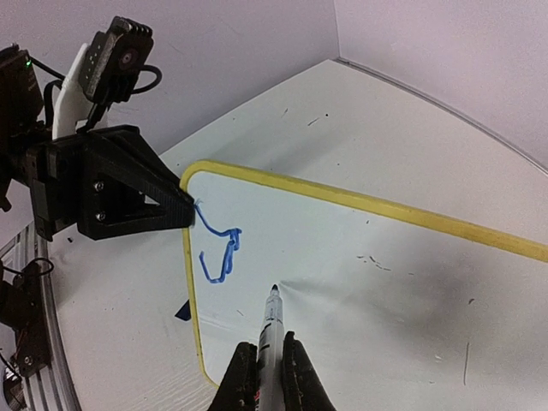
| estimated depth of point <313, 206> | 13.3 cm. |
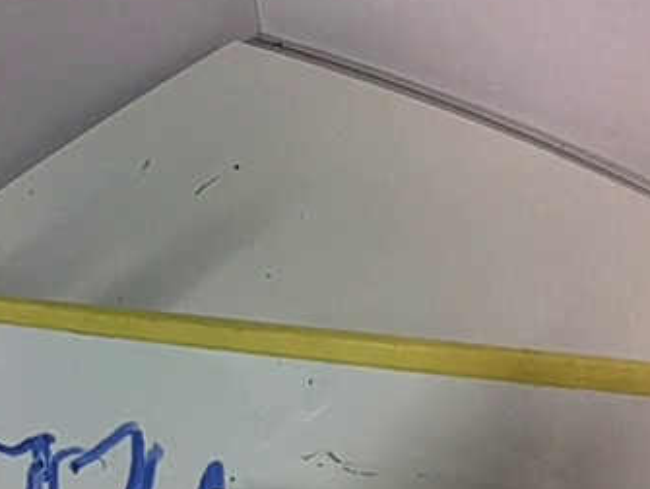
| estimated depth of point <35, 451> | 15.2 cm. |
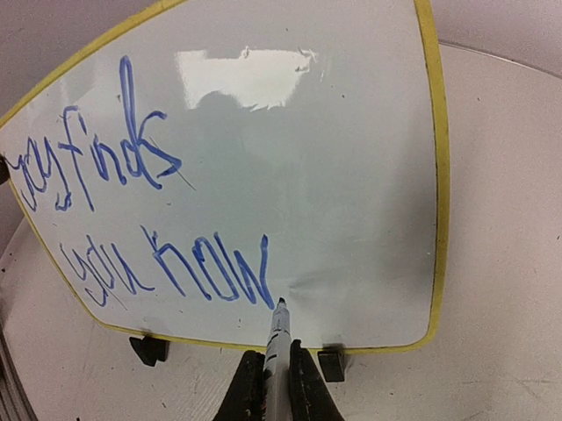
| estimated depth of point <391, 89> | 9.9 cm. |
